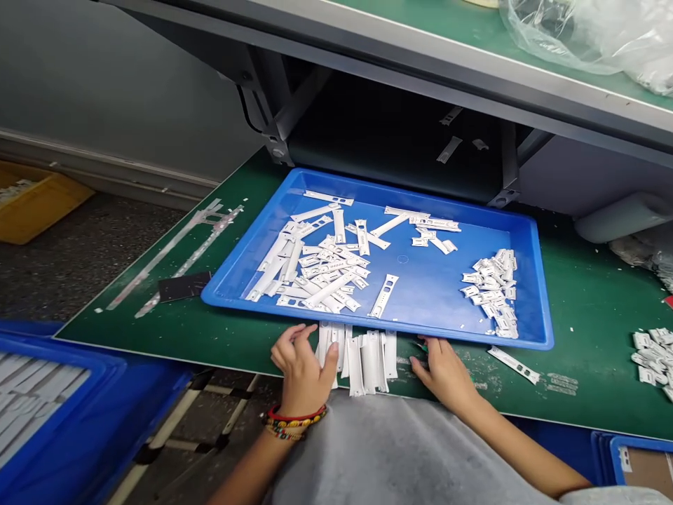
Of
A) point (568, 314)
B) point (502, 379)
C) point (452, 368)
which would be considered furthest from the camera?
point (568, 314)

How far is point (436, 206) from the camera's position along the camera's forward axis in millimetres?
522

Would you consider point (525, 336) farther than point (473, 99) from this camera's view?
Yes

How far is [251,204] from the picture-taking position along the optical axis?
22.60 inches

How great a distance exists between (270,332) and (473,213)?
0.55m

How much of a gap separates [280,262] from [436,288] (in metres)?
0.31

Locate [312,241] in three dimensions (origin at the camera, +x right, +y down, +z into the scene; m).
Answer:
(-0.044, -0.031, 0.502)

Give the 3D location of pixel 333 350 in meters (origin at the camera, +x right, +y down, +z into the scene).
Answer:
(-0.001, 0.180, 0.333)

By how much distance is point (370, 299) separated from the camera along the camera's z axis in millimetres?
437

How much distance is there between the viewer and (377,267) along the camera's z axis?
464 millimetres

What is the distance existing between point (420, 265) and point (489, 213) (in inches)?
11.05

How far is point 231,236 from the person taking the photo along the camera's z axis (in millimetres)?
536

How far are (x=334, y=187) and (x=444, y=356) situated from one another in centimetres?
51.5

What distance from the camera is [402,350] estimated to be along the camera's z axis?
15.50 inches

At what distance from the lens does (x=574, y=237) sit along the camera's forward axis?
49.9 cm

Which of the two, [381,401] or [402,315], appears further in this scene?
[402,315]

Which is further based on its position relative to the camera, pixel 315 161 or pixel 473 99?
pixel 315 161

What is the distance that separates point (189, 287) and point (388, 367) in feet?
1.27

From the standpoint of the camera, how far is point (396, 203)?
52.7cm

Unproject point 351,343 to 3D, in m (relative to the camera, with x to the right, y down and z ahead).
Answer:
(0.028, 0.203, 0.397)

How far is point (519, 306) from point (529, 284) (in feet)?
0.22

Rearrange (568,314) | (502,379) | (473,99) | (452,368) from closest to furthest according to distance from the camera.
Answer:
(473,99), (452,368), (502,379), (568,314)

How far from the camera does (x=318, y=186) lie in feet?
1.89
